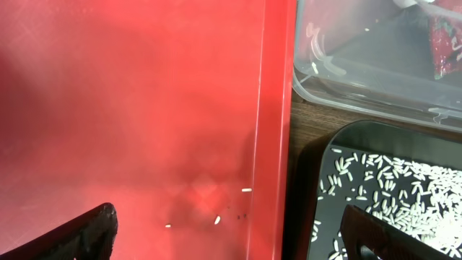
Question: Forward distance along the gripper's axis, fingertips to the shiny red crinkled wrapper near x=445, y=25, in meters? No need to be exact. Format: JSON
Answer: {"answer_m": 0.12}

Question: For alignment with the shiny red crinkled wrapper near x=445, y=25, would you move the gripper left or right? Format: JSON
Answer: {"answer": "right"}

